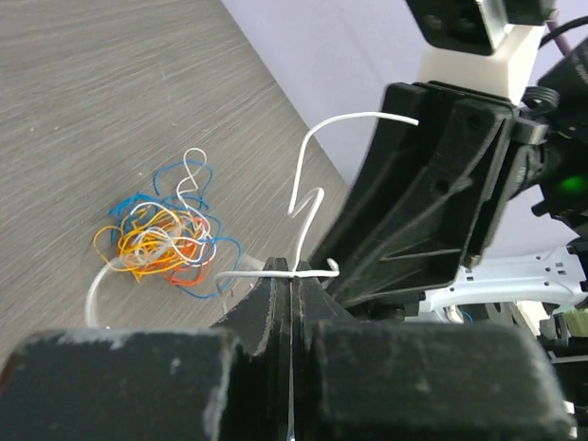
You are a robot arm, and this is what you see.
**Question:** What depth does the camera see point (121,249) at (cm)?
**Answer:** 35.9 centimeters

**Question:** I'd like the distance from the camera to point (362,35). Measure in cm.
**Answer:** 63.8 centimeters

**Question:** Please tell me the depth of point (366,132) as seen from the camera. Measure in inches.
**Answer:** 29.0 inches

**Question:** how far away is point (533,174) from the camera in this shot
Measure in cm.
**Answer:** 22.0 centimeters

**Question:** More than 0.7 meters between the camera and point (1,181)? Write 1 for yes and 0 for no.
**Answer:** 0

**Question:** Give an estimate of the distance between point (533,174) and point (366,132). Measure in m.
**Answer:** 0.538 meters

